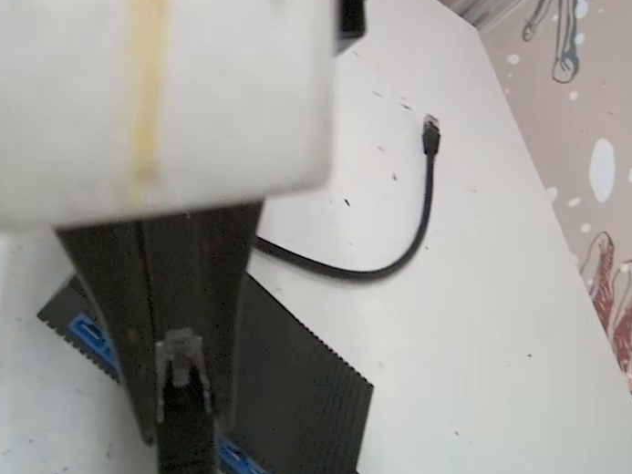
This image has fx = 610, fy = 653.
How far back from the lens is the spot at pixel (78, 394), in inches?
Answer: 9.0 inches
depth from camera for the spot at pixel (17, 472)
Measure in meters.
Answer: 0.204 meters
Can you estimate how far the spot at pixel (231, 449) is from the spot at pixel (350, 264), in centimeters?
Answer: 15.8 centimeters
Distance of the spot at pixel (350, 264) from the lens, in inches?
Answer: 15.0 inches
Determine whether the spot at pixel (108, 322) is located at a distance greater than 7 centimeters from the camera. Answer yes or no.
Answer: yes
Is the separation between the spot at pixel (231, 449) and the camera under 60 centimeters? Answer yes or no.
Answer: yes
